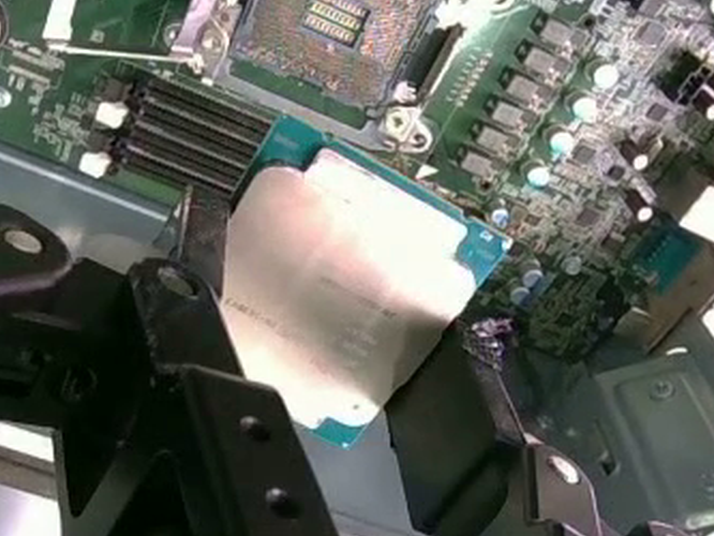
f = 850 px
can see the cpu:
Y
